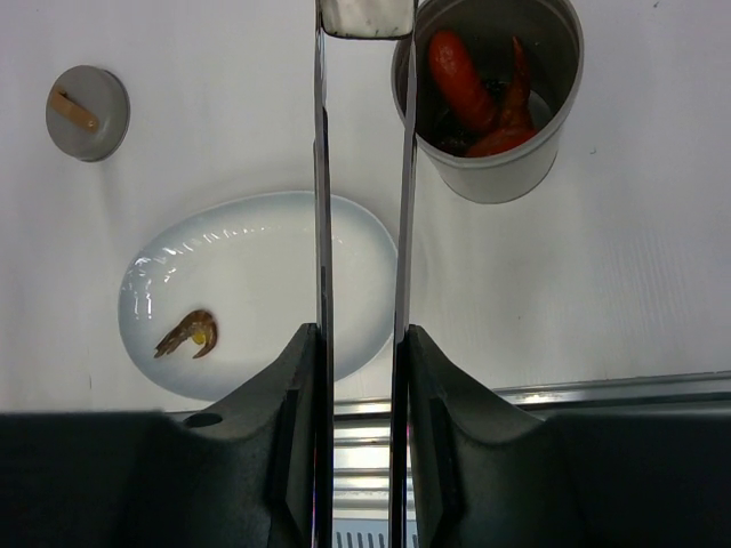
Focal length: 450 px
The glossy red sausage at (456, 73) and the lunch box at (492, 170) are 7 centimeters apart.
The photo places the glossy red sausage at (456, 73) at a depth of 29 centimeters.
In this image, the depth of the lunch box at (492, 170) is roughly 27 centimeters.
